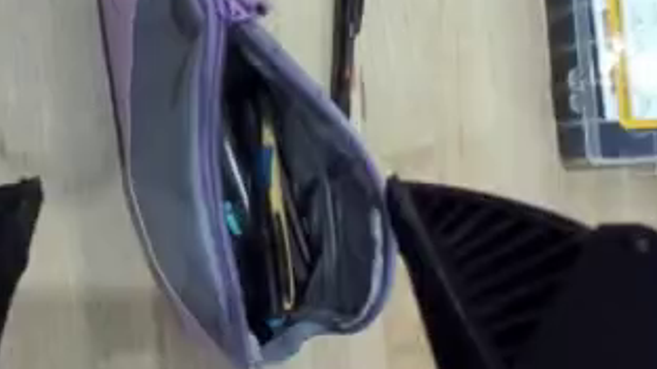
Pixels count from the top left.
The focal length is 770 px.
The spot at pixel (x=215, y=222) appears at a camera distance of 34.7cm.
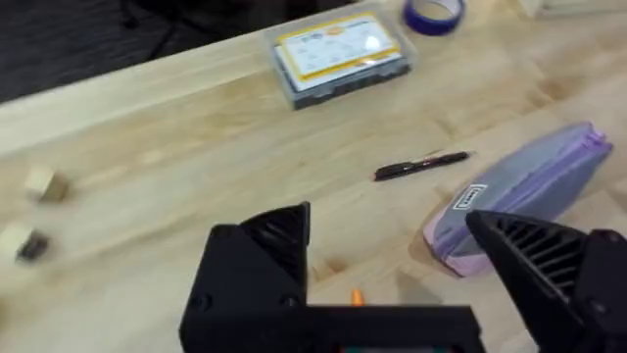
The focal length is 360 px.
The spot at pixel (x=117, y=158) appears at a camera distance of 45.9cm.
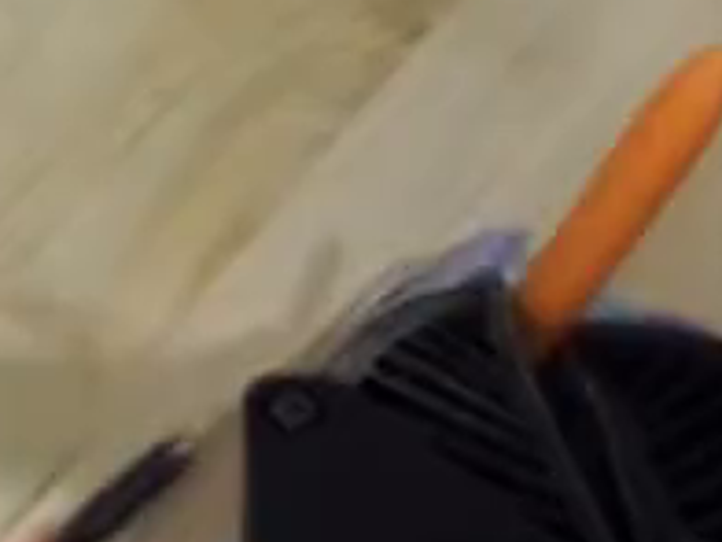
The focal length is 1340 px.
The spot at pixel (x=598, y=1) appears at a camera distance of 45.5cm.
